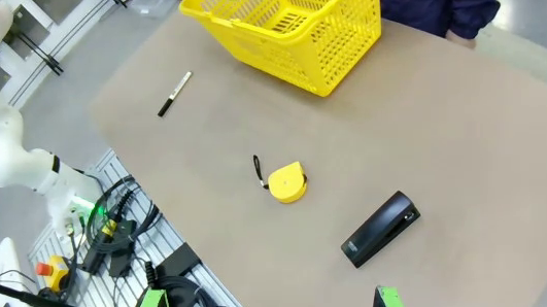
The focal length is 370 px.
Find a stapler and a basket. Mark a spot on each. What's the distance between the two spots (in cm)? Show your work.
Stapler: pixel (397, 212), depth ≈ 46.7 cm
Basket: pixel (308, 26), depth ≈ 50.1 cm
Offset across the image ≈ 28.4 cm
Depth offset = 50.1 - 46.7 = 3.4 cm
Distance = sqrt(offset across the image^2 + depth offset^2) = sqrt(28.4^2 + 3.4^2) = 28.6 cm
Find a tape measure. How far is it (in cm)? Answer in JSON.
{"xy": [287, 181], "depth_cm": 59.4}
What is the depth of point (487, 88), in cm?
53.7
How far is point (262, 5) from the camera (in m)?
0.807
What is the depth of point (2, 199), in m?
2.964
